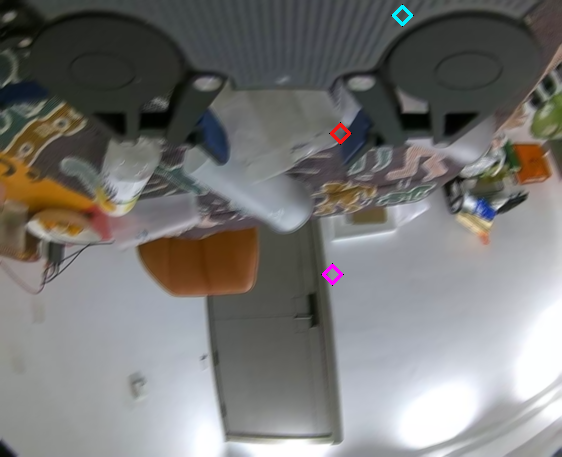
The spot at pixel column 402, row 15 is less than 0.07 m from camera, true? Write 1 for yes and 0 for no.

1

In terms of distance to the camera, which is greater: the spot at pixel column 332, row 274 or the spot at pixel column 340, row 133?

spot at pixel column 332, row 274

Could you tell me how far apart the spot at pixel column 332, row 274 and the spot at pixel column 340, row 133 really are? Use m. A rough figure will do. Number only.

1.62

